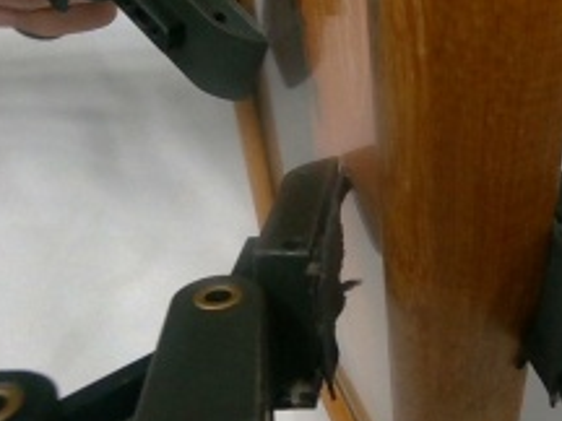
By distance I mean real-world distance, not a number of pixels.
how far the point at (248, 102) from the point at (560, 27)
13.0 cm
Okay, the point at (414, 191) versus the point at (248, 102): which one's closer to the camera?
the point at (414, 191)
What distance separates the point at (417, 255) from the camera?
7.2 cm
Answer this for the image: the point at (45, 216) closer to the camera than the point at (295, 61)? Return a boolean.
false
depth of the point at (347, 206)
9.8 cm
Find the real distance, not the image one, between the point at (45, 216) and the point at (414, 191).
23.5 cm
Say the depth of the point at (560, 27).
5.6 cm
